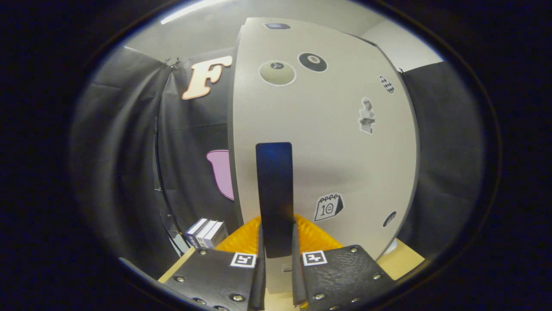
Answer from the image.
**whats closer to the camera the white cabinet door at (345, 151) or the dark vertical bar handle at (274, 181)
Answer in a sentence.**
The nearer one is the dark vertical bar handle.

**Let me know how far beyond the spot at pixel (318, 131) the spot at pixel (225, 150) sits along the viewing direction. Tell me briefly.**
By about 42.4cm.

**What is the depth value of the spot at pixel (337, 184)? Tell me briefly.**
Roughly 17.4cm.

